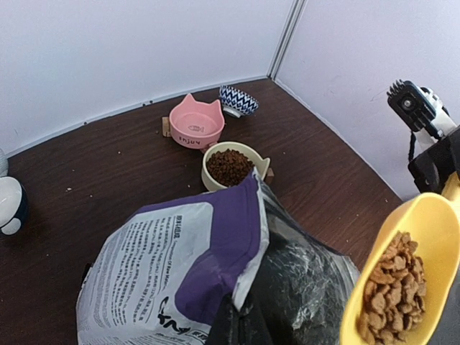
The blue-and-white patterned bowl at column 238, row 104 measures 9.8 cm across.
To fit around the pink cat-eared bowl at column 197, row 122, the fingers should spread 12.7 cm.
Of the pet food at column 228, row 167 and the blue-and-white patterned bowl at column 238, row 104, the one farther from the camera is the blue-and-white patterned bowl.
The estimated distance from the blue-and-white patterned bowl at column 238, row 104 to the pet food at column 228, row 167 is 19.3 cm.
